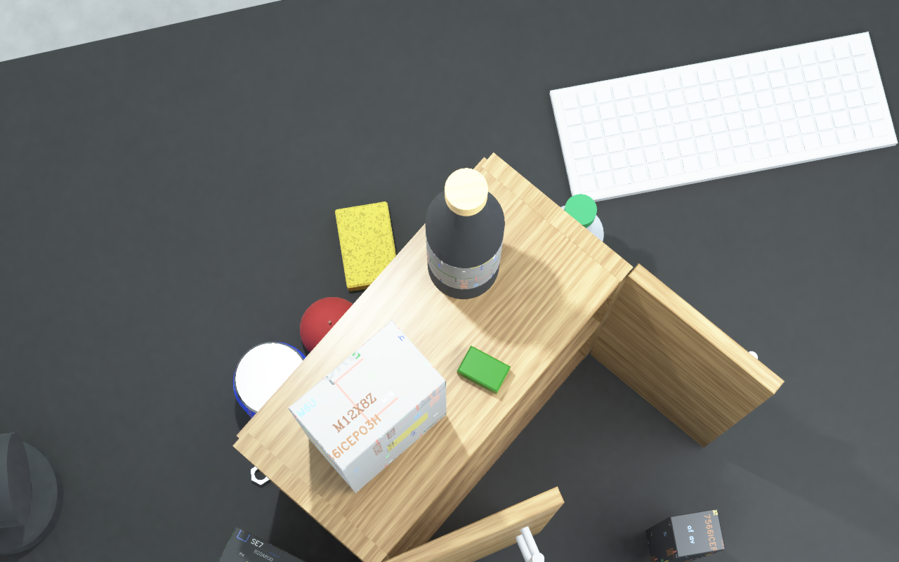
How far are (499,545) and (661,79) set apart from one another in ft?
1.803

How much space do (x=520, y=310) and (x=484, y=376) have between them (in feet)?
0.221

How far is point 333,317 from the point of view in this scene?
167.8 centimetres

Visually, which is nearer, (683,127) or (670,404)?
(670,404)

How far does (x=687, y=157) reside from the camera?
176.5 centimetres

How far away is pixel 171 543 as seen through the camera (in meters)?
1.689

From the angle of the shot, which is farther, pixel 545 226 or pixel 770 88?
pixel 770 88

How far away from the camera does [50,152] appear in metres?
1.780

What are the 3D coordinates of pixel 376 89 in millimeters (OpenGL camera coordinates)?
(-81, 211, -1796)

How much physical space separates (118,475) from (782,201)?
2.513 feet

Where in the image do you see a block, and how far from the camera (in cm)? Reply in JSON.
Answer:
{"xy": [483, 369], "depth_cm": 132.6}

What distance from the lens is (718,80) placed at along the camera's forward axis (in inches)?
70.12

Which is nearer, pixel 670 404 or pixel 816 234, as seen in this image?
pixel 670 404

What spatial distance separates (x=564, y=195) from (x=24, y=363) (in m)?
0.604

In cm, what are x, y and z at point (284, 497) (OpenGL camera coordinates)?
(-17.1, -22.5, -170.0)

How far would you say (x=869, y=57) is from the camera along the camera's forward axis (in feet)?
5.873

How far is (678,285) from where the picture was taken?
5.738 feet

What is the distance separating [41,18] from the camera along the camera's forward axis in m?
2.769
